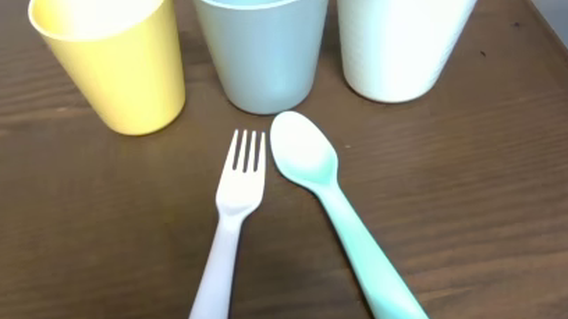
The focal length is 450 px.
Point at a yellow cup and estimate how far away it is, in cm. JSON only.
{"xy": [100, 6], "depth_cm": 26.6}
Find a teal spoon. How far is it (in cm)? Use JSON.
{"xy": [305, 156], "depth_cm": 25.4}
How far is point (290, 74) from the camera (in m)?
0.254
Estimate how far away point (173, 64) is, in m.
0.259
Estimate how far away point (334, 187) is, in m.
0.241
